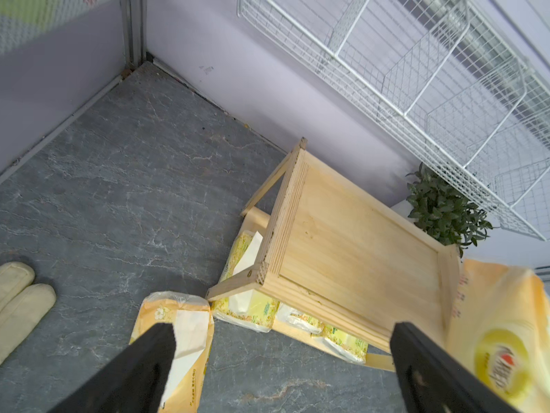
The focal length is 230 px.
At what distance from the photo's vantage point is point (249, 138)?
556 mm

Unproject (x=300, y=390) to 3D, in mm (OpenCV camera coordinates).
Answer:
(44, 299, 407)

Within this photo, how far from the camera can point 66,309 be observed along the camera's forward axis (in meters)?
0.31

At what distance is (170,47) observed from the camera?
500 millimetres

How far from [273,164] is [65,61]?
0.40m

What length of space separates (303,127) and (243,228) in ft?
0.89

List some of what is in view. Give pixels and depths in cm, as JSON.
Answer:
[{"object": "potted plant", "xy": [446, 211], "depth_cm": 45.3}]

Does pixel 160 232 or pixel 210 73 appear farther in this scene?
pixel 210 73

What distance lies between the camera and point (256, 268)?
21.5 centimetres

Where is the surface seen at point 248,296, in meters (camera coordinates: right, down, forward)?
(-0.041, 0.130, 0.361)

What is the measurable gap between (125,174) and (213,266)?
214 millimetres

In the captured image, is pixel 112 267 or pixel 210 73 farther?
pixel 210 73

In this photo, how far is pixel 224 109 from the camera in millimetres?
573

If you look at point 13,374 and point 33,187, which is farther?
point 33,187

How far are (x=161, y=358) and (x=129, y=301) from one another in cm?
32.4

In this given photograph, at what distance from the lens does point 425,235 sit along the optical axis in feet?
1.20

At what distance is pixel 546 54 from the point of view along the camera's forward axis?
31.3cm

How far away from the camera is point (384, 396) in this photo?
47.4 centimetres
